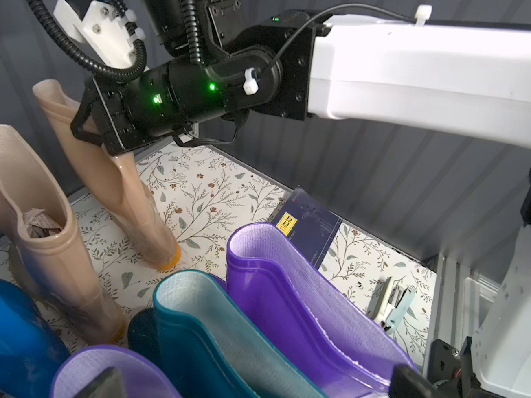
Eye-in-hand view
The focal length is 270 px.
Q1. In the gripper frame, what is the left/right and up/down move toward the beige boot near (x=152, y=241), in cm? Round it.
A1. It's 16 cm to the left and 13 cm down.

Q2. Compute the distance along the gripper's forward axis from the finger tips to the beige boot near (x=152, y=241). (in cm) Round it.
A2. About 31 cm.

